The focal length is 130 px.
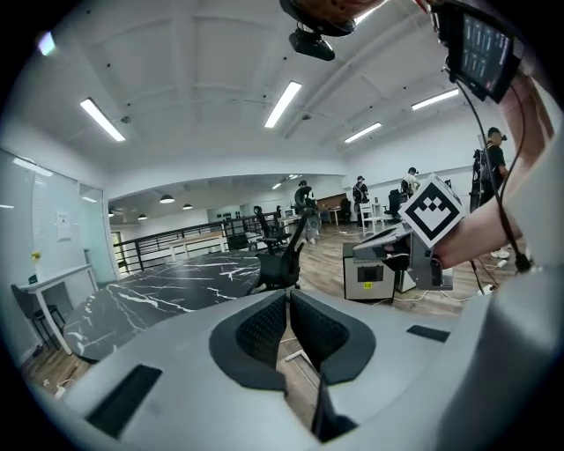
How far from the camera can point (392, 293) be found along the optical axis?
819 millimetres

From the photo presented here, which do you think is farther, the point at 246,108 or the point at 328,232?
the point at 328,232

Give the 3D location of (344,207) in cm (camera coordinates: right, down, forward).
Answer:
(243.7, -74.9, 519.3)

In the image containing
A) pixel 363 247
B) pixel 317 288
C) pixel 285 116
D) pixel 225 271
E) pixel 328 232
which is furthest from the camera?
pixel 328 232

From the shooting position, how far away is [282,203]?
16.467 ft

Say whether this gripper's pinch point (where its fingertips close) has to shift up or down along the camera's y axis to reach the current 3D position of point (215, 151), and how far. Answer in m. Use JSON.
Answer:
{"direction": "up", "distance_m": 1.995}

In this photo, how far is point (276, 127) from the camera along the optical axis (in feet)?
10.936

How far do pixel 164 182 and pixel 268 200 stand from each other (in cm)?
328.6

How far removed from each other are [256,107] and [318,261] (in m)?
3.642

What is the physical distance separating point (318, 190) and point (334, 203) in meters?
0.887

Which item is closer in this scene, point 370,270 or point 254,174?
point 370,270

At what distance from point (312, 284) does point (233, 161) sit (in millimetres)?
3400

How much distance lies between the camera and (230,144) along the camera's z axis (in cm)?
313.1

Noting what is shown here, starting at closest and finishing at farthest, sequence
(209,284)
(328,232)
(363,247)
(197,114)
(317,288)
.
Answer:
(363,247) < (209,284) < (317,288) < (197,114) < (328,232)

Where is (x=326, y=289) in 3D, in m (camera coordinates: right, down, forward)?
(0.447, 0.686, 1.318)

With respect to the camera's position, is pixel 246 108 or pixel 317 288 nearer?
pixel 317 288

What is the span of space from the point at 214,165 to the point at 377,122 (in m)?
4.253

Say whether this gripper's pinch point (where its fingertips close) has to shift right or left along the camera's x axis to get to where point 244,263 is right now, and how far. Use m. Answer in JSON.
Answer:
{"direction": "left", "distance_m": 0.164}

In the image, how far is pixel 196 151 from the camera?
2.758 meters

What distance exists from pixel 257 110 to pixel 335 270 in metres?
3.789

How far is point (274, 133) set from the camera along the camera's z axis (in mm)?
3605

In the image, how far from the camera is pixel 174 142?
245.6cm

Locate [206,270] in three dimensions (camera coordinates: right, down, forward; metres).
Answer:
(-0.304, 0.176, 0.461)

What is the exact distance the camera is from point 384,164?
375.2cm

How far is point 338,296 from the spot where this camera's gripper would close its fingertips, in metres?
1.321

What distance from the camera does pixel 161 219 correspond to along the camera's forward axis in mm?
3479

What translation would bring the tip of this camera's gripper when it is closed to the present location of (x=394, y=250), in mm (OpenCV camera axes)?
(158, -15, 57)
